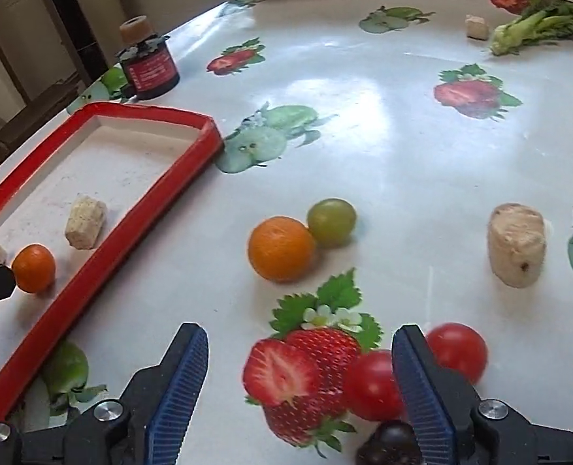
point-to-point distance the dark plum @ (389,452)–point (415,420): 56 millimetres
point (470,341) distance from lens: 148 millimetres
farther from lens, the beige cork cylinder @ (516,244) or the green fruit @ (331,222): the green fruit
